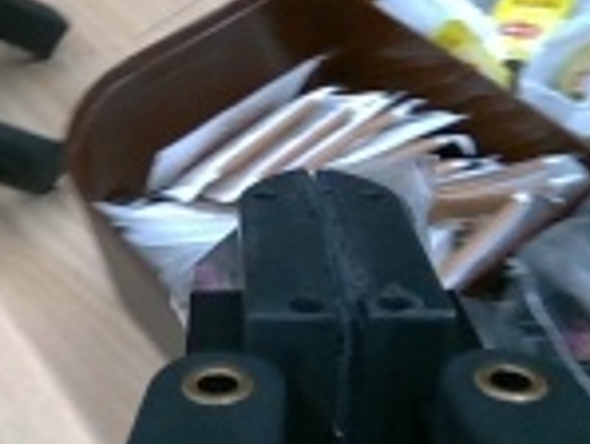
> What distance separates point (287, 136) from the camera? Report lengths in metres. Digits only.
0.29
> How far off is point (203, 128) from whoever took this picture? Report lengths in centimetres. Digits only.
27
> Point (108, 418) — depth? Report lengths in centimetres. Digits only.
27
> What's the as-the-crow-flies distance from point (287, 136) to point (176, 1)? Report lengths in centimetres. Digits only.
14
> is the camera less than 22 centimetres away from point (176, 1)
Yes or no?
no
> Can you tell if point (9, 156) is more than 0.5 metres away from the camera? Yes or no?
no
